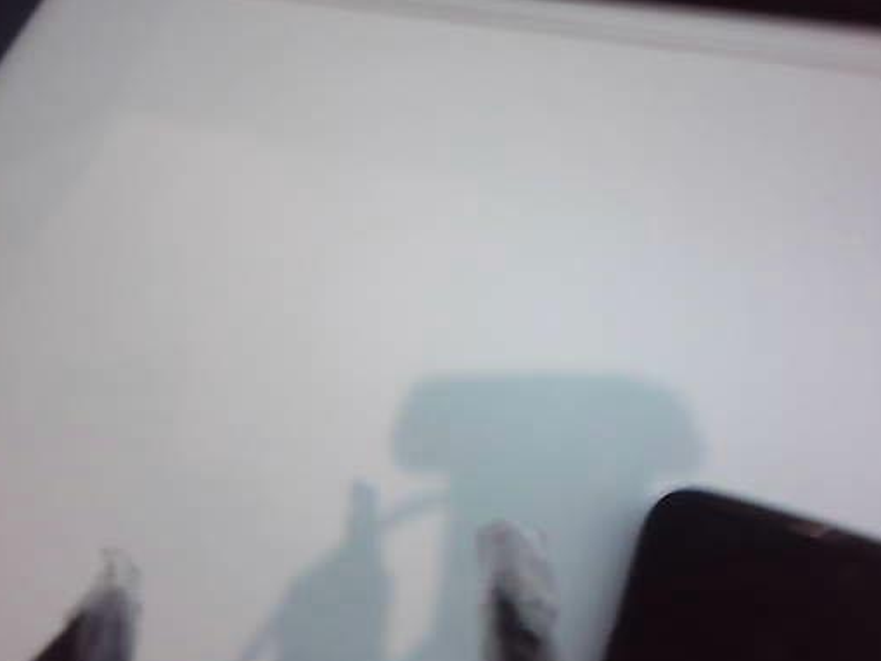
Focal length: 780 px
<question>Work out how much the end effector should move sideways and vertically to point at the phone at (765,613).</question>
<answer>Right 0.101m, down 0.083m.</answer>
<question>What is the projected distance from the fingertips to the phone at (765,613) along the approach direction?</question>
<answer>0.062m.</answer>
